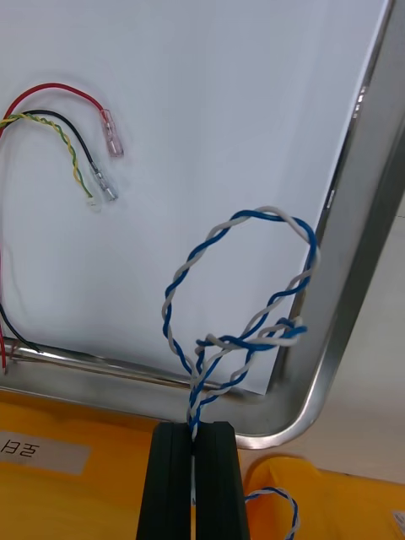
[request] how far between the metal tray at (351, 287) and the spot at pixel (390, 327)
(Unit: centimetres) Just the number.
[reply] 6.7
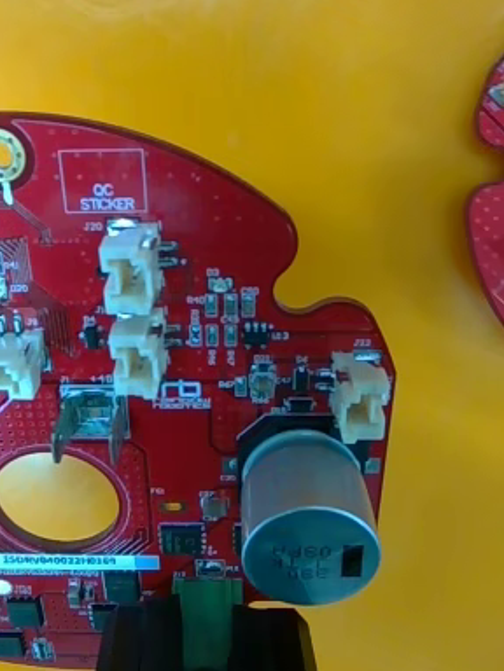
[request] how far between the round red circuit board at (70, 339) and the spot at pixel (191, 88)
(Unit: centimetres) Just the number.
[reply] 6.0
